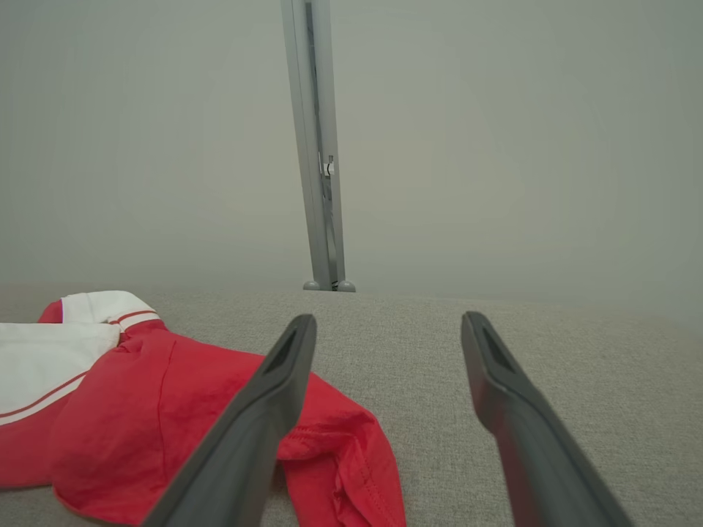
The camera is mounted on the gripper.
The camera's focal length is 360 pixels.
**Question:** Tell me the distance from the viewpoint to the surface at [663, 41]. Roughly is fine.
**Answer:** 50 centimeters.

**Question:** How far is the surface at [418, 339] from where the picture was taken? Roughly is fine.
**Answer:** 37 centimeters.

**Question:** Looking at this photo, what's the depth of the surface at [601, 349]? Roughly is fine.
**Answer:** 34 centimeters.

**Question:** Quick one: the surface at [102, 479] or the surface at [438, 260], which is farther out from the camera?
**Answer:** The surface at [438, 260].

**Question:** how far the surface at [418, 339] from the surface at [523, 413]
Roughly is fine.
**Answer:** 30 centimeters.

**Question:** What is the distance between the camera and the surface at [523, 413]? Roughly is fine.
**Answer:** 7 centimeters.

